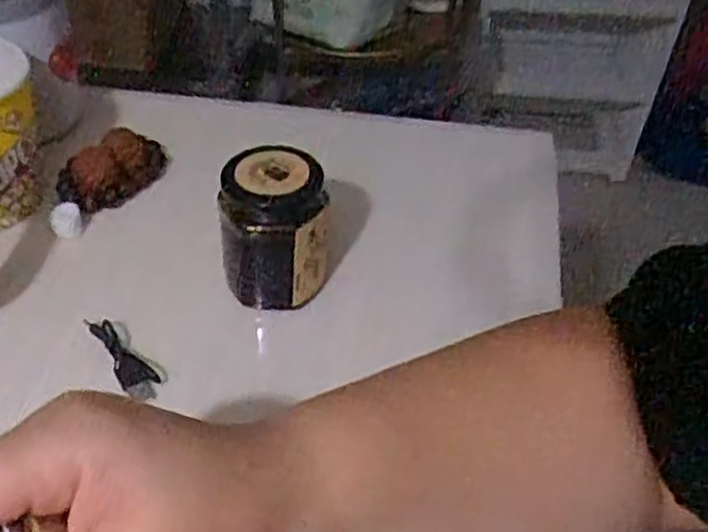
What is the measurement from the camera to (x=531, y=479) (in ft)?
1.143

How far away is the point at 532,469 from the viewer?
34.8 centimetres

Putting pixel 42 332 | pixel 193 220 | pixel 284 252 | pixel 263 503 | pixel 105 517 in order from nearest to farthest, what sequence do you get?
pixel 105 517 < pixel 263 503 < pixel 284 252 < pixel 42 332 < pixel 193 220

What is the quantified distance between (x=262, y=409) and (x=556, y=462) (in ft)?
0.534

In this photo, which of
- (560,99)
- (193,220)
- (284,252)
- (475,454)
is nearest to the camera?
(475,454)

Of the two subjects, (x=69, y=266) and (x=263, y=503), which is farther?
(x=69, y=266)

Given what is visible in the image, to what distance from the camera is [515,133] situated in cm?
67.0

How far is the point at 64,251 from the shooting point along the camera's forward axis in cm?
53.2

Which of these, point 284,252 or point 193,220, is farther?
point 193,220

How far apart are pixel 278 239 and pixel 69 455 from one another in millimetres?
239

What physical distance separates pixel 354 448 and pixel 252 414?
0.134 m

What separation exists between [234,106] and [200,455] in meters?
0.458

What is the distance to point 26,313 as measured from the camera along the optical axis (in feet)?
1.677

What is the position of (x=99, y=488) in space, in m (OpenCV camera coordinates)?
(-0.080, 0.070, 0.234)

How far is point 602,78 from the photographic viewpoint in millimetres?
671

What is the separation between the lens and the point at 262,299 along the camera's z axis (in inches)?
19.09

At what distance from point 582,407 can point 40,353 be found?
0.348 metres

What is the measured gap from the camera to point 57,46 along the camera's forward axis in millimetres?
585

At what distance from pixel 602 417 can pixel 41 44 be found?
18.46 inches

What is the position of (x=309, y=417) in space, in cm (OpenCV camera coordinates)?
(-1.8, 6.1, 31.0)

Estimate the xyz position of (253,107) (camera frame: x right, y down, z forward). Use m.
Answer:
(-0.085, -0.132, 0.663)

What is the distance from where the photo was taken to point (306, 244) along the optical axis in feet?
1.523
